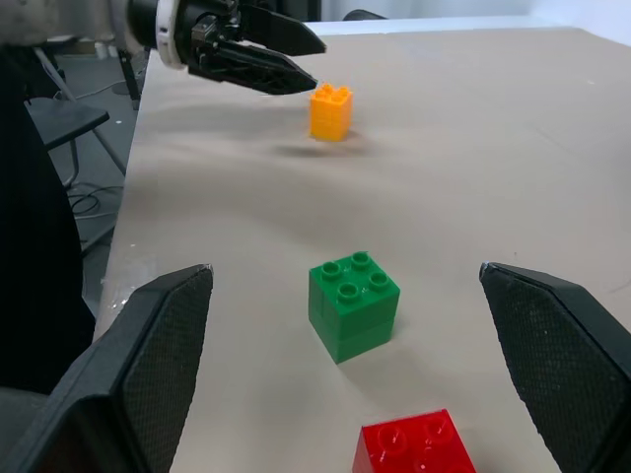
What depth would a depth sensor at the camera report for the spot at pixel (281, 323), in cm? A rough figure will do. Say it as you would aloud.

twenty centimetres

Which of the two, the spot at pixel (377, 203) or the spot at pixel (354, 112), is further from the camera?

the spot at pixel (354, 112)

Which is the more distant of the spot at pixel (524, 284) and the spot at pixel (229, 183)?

the spot at pixel (229, 183)

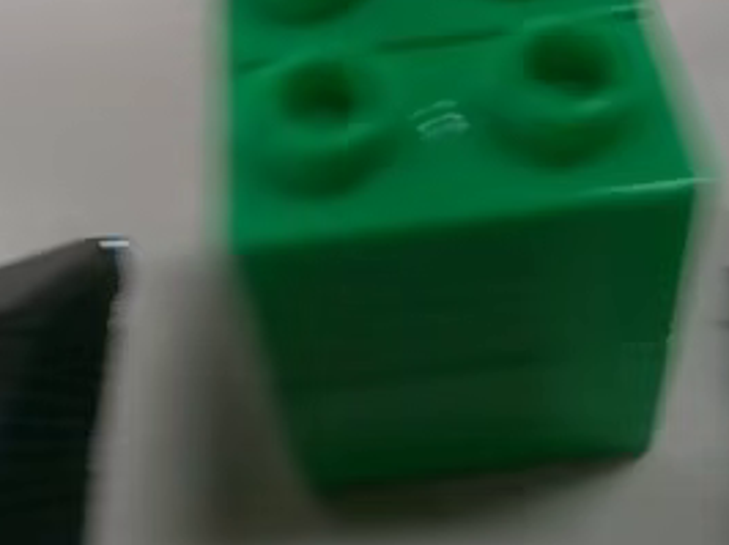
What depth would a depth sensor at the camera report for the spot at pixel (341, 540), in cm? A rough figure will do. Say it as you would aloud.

nine centimetres

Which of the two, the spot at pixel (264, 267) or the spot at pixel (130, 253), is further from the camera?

the spot at pixel (130, 253)

